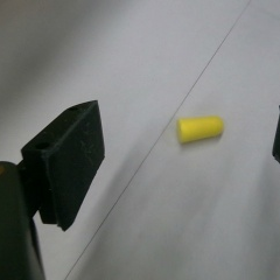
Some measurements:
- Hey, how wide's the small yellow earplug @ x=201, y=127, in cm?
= 1.2
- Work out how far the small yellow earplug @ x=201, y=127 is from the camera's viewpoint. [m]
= 0.130
